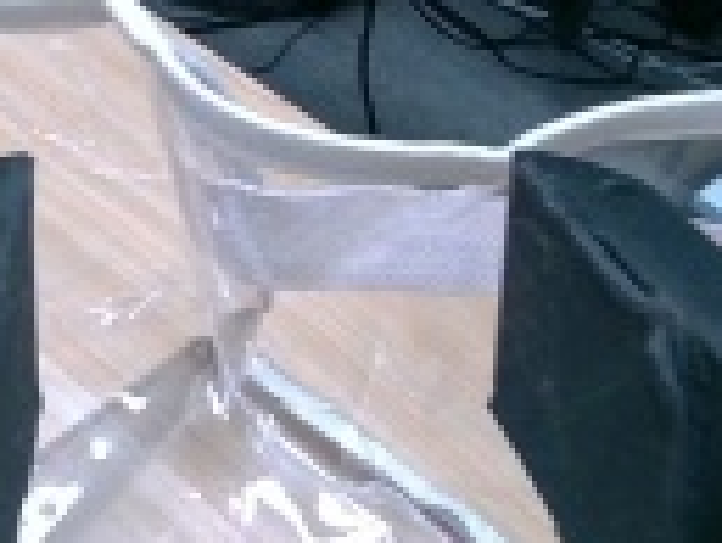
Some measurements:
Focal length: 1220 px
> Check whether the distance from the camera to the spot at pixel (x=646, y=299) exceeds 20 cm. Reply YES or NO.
NO.
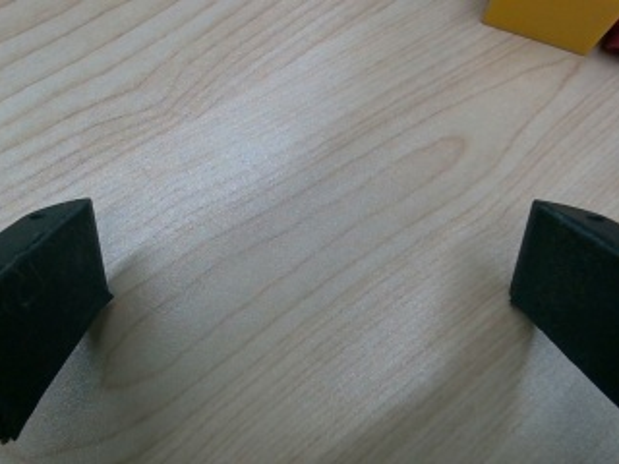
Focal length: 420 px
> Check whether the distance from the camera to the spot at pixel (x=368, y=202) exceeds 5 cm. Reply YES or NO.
YES.
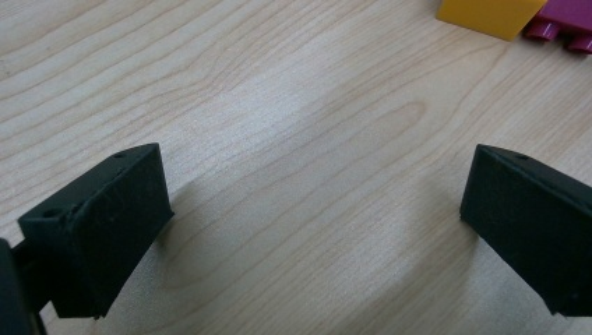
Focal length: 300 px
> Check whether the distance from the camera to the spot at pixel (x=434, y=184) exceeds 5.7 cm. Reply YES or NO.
YES.
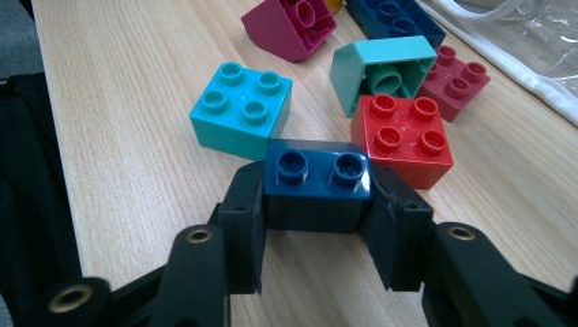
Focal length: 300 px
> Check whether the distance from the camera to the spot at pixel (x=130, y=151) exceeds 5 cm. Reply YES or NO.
YES.
